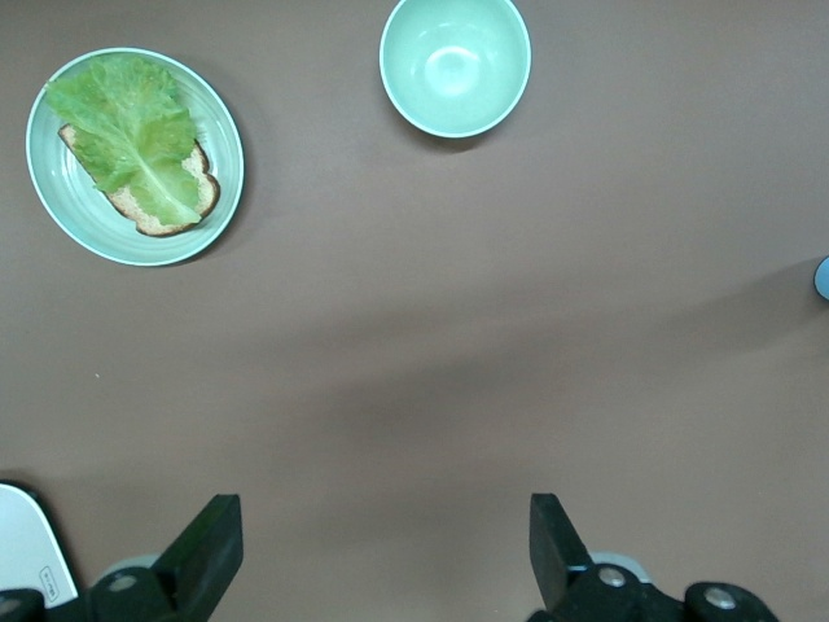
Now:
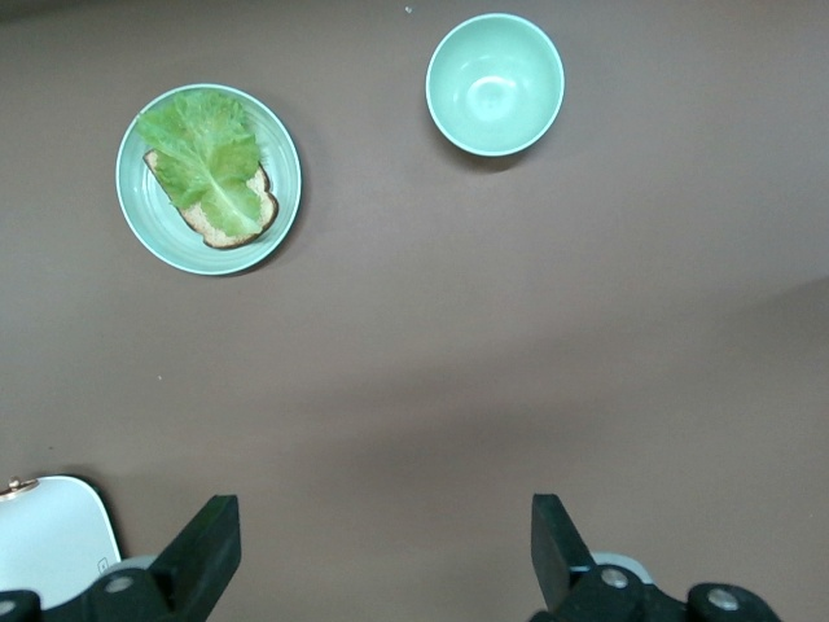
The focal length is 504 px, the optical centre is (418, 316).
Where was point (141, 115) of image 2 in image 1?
[51, 84]
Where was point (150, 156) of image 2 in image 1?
[67, 131]
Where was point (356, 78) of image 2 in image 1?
[303, 44]
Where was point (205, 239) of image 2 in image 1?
[138, 225]
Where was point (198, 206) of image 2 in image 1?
[128, 190]
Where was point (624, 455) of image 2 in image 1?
[586, 442]
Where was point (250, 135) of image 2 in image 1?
[183, 109]
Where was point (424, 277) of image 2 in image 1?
[381, 266]
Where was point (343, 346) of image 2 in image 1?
[297, 339]
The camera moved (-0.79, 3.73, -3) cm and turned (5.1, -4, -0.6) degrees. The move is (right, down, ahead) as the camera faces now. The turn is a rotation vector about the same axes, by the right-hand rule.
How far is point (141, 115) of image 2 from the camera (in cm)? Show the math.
In image 1: (51, 84)
Lens distortion: small
With the camera's turn undone = (51, 84) rotated by (-5.1, 4, 0.6) degrees = (116, 142)
Shift in y = 142 - 115 = 27 px
Pixels from centre = 142 - 316 = -174 px
Depth = (focal length * move down - pixels from centre * move ahead) / shift = (504 * 3.73 - (-174) * (-3)) / 27 = (1879.92 - 522) / 27 = 1357.92 / 27 = 50.3 cm
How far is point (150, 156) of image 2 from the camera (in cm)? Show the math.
In image 1: (67, 131)
Lens distortion: small
With the camera's turn undone = (67, 131) rotated by (-5.1, 4, 0.6) degrees = (127, 184)
Shift in y = 184 - 156 = 28 px
Pixels from centre = 184 - 316 = -132 px
Depth = (focal length * move down - pixels from centre * move ahead) / shift = (504 * 3.73 - (-132) * (-3)) / 28 = (1879.92 - 396) / 28 = 1483.92 / 28 = 53.0 cm
